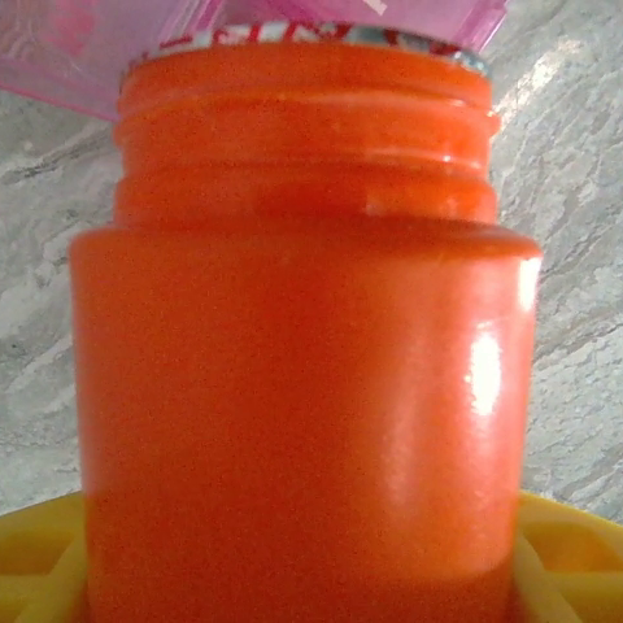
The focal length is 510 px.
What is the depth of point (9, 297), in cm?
11.1
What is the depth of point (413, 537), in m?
0.056
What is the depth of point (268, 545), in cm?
5.4
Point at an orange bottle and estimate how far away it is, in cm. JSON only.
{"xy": [305, 295], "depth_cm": 5.0}
